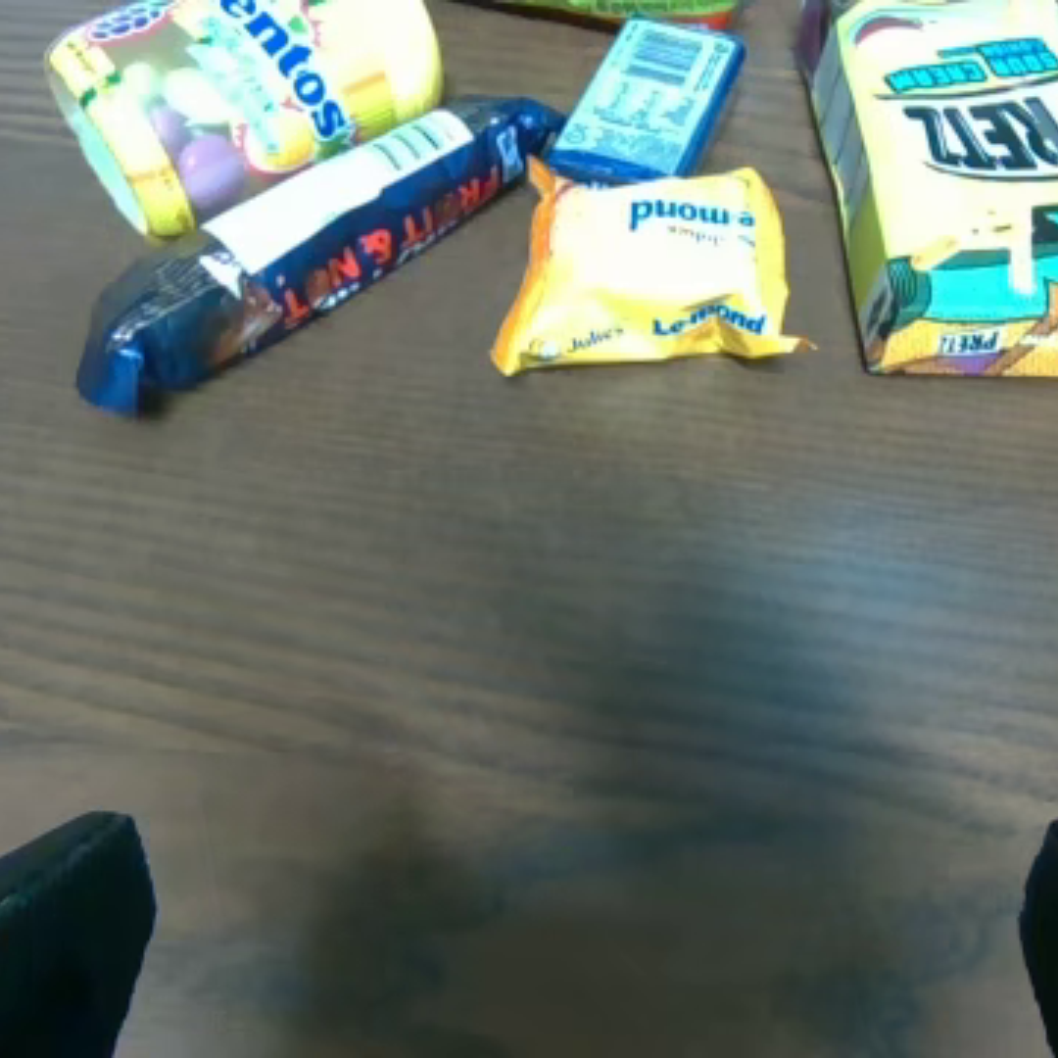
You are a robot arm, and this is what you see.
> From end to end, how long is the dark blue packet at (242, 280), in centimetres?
14.4
